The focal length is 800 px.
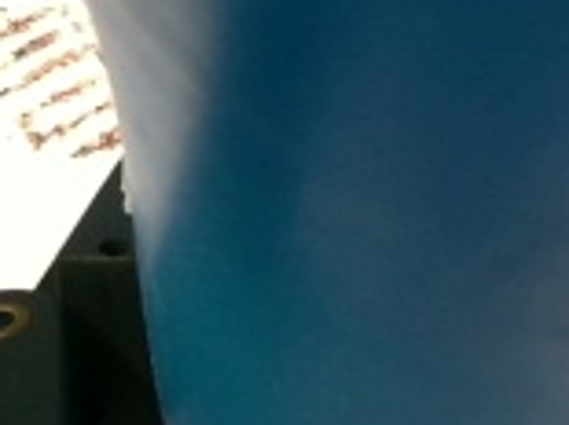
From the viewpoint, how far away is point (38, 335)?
7.5 centimetres

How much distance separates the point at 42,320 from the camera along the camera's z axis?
77 millimetres

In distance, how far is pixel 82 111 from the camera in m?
0.21

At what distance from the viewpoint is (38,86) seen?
0.705 feet

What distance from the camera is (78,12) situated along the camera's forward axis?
0.23 meters

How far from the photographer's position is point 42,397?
6.6 centimetres

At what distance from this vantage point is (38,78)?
216 millimetres
